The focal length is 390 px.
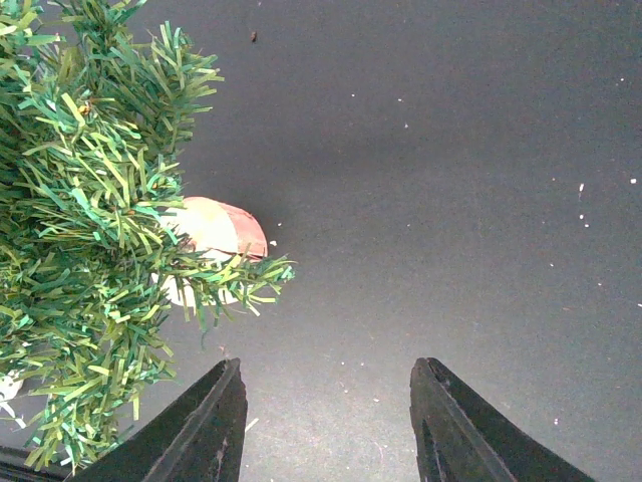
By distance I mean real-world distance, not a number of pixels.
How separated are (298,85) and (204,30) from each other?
0.14 meters

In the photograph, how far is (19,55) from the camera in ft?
0.45

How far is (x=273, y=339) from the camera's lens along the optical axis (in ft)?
1.16

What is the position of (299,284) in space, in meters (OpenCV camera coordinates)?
(-0.016, 0.038, 0.349)

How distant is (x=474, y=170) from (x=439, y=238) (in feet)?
0.19

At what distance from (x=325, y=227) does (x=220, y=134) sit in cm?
15.3

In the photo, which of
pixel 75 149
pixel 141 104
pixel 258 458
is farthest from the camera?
pixel 258 458

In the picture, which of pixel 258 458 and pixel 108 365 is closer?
pixel 108 365

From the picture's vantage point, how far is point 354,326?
1.074ft

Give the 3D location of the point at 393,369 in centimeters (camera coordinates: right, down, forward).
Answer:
(6.1, 10.1, 31.2)

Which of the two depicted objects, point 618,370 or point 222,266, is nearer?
point 222,266

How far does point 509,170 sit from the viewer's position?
0.966 ft

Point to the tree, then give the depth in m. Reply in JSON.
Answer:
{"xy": [81, 211], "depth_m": 0.145}

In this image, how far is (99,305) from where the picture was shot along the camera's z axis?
0.486 feet

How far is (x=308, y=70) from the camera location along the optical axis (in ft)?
1.21

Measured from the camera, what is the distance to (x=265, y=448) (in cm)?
34.7

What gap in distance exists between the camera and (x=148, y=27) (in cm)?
45.2

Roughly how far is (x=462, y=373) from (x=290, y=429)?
0.507 feet
